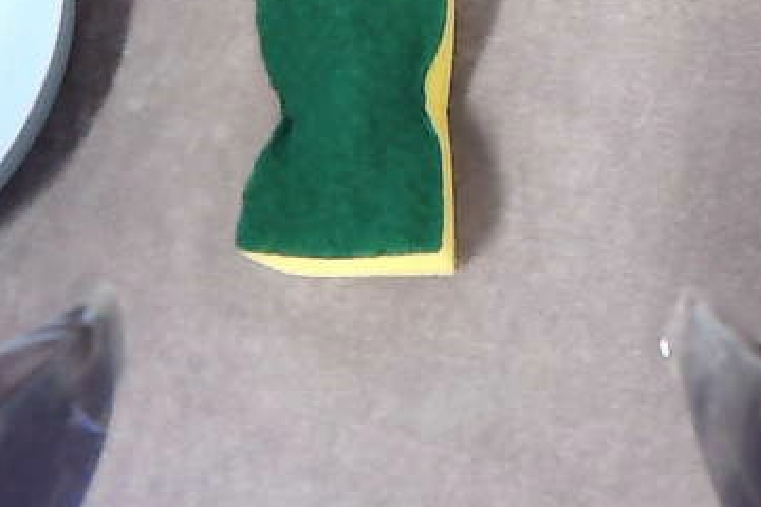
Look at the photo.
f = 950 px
jaw tip to the sponge @ <351, 178> distance: 15 centimetres.
